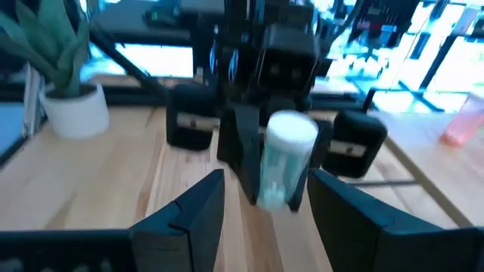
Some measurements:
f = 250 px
To bring the fingertips to the white cap, the gripper must move 1 centimetre right, 1 centimetre up and 2 centimetres forward.
Counting only the direction the gripper points, the pink bottle is ahead of the jaw tips by 16 centimetres.
The pink bottle lies to the gripper's right.
